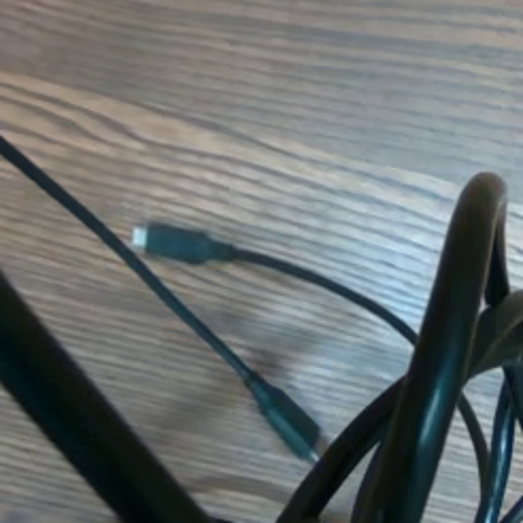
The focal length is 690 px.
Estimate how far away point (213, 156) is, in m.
0.274
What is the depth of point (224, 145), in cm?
27.4
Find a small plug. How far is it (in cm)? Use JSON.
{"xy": [169, 241], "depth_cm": 26.8}
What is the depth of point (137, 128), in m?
0.270
